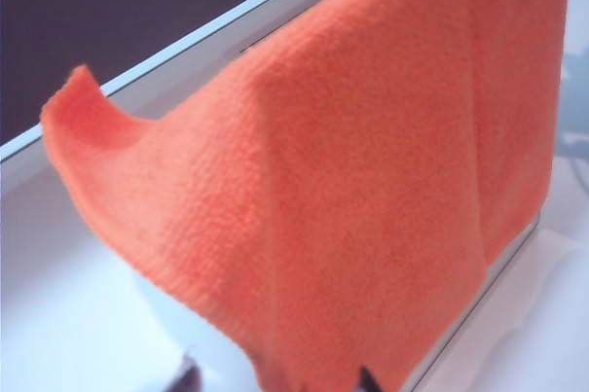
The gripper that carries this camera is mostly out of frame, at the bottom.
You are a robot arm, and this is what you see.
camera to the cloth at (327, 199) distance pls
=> Approximately 138 mm.
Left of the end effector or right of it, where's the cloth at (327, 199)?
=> Right.
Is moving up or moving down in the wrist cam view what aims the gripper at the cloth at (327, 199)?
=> Up.
